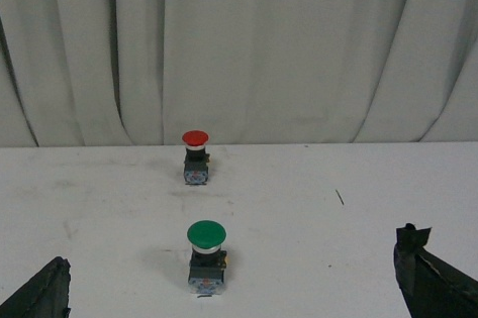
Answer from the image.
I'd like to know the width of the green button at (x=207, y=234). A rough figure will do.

About 4 cm.

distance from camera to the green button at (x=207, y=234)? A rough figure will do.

The camera is 39 cm from the green button at (x=207, y=234).

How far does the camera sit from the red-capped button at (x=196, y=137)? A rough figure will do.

Approximately 58 cm.

